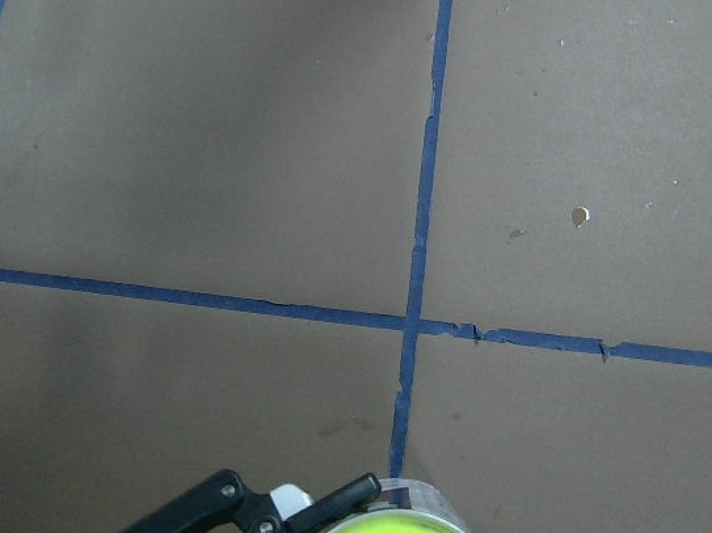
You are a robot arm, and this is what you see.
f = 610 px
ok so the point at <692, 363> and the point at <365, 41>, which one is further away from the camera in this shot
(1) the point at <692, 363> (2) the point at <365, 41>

2

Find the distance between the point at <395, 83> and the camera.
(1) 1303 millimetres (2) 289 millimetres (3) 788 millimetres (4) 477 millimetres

4

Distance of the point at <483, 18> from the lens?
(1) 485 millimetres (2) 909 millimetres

1

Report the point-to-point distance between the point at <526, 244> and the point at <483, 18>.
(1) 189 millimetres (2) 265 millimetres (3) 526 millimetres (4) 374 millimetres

1

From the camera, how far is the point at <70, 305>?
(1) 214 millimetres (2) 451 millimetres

2

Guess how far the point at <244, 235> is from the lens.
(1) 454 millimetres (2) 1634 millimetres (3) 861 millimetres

1

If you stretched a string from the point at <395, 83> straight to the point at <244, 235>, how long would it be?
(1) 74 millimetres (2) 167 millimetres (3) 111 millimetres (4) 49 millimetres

2

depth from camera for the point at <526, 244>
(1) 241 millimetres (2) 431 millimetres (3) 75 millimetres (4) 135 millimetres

2

